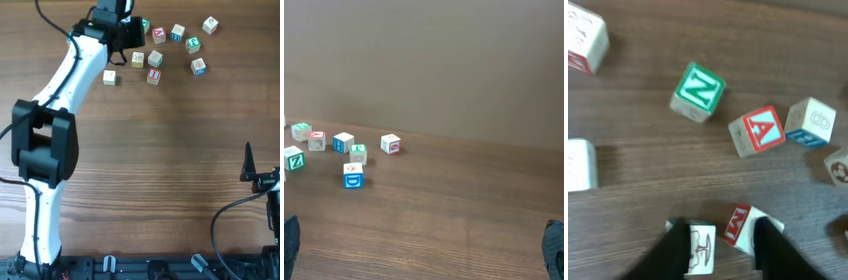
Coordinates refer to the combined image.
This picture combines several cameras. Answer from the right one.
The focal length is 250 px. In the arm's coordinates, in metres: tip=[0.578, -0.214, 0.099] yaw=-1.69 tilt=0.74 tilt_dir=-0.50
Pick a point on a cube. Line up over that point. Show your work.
Cube: at (758, 130)
Where the gripper would land: (681, 213)
Gap right in the image ≈ 0.050 m
Gap up in the image ≈ 0.060 m
Image right, in the arm's axes = (cos(yaw), sin(yaw)) = (cos(-1.69), sin(-1.69)) = (-0.119, -0.993)
Image up, in the arm's axes = (-sin(yaw), cos(yaw)) = (0.993, -0.119)
Move = gap right × image right + gap up × image up = 0.050 × (-0.119, -0.993) + 0.060 × (0.993, -0.119) = (0.054, -0.057) m
New position = tip + move = (0.578, -0.214) + (0.054, -0.057) = (0.632, -0.271) m
Distance to move = √(0.054² + (-0.057)²) = 0.079 m
Lined up already (within 0.02 m)? 0.079 ≥ 0.02, so no
